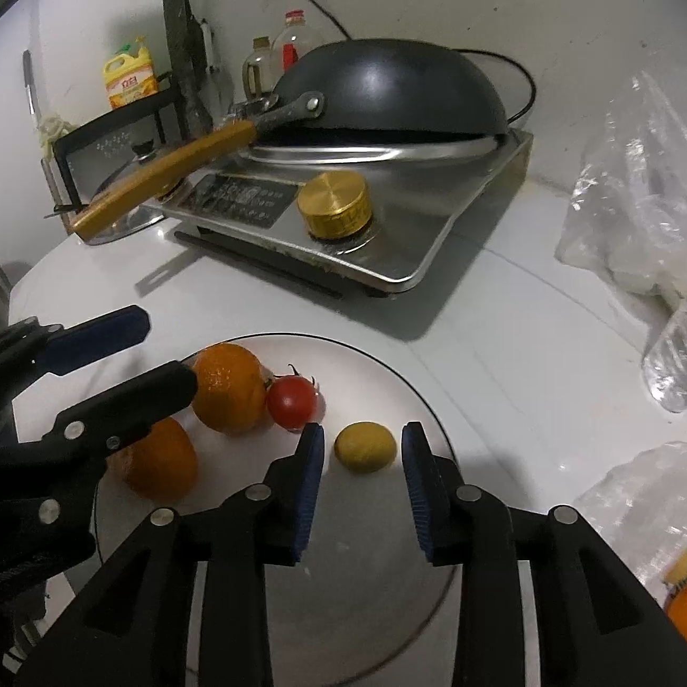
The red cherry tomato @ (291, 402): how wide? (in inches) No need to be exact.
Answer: 1 inch.
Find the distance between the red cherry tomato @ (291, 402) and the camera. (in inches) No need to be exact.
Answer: 6 inches.
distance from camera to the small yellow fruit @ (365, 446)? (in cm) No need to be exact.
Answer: 14 centimeters.
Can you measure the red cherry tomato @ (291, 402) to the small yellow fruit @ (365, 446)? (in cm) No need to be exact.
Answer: 4 centimeters.
